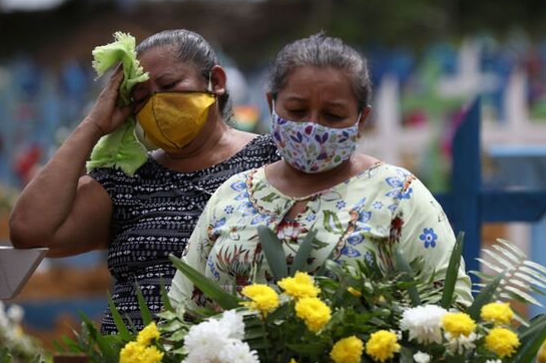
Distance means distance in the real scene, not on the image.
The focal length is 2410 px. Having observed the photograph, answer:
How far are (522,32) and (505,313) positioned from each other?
3633cm

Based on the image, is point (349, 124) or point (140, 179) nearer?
point (349, 124)

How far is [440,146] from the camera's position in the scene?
2849 cm

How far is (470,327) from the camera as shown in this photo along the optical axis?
4.77 m

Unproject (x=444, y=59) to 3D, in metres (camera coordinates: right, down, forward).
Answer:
(2.04, -1.45, 28.76)

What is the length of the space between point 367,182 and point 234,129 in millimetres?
1920

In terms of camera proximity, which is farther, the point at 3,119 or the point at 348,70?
the point at 3,119

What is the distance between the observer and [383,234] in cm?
557

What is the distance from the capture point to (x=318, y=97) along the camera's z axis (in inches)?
228

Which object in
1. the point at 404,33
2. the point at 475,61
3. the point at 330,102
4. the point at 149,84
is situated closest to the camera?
the point at 330,102

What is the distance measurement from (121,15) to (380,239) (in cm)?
4385

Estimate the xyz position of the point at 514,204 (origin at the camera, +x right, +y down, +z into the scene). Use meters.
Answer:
(0.98, 0.09, 9.82)

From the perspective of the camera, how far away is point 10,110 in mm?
34889

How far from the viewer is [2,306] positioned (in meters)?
11.9

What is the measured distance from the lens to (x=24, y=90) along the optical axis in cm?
3476

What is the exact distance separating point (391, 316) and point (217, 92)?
237 centimetres

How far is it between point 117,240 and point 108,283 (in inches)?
566

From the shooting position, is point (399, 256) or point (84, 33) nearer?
point (399, 256)

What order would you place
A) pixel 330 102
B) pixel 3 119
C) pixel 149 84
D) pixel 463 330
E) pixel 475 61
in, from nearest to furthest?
1. pixel 463 330
2. pixel 330 102
3. pixel 149 84
4. pixel 475 61
5. pixel 3 119

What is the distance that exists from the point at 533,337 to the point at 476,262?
3880 mm

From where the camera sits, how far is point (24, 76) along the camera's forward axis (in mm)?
35015

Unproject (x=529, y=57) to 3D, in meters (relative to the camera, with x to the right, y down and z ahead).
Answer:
(3.36, -1.62, 31.57)

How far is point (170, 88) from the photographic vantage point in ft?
23.5
